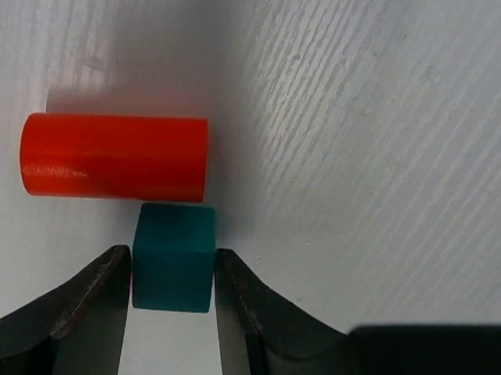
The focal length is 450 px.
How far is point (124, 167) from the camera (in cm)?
11.8
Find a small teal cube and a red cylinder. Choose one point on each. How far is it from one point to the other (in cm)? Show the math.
Small teal cube: pixel (174, 246), depth ≈ 13.4 cm
Red cylinder: pixel (74, 156), depth ≈ 11.7 cm
Offset in the image plane ≈ 3.6 cm
Depth offset = 13.4 - 11.7 = 1.7 cm
Straight-line distance = √(offset in the image plane² + depth offset²) = √(3.6² + 1.7²) = 4.0 cm
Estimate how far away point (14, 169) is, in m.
0.145
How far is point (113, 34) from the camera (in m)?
0.123
